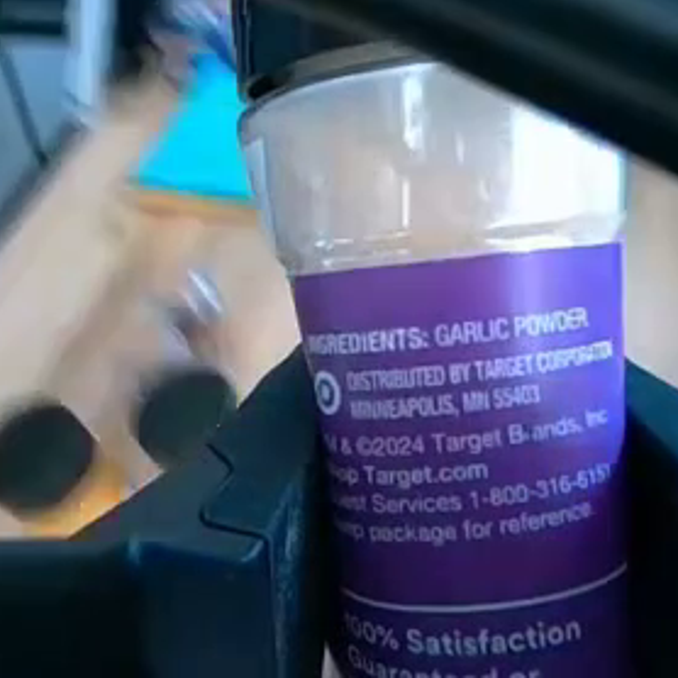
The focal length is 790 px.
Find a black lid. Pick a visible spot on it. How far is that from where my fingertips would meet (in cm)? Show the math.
Where the fingertips would meet: at (463, 376), depth ≈ 10.9 cm
Black lid: at (40, 447), depth ≈ 31.6 cm
Ahead = object depth − fingertip depth = 31.6 − 10.9 = 20.7 cm
Right of the fingertips ≈ -15.0 cm
Down from the fingertips ≈ 6.4 cm
Total distance = √(ahead² + right² + down²) = √(20.7² + (-15.0)² + 6.4²) = 26.4 cm
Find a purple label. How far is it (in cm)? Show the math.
Location: (462, 347)
Edge pixels: (329, 469), (617, 459)
Span in pixels = √((617 − 329)² + (469 − 459)²) = 288 px
True span ≈ 2.8 cm
Depth = focal length × true span / span in pixels = 790 × 2.8 / 288 = 7.7 cm
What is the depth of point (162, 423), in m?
0.330
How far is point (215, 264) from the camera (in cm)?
52.4
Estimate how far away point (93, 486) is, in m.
0.329
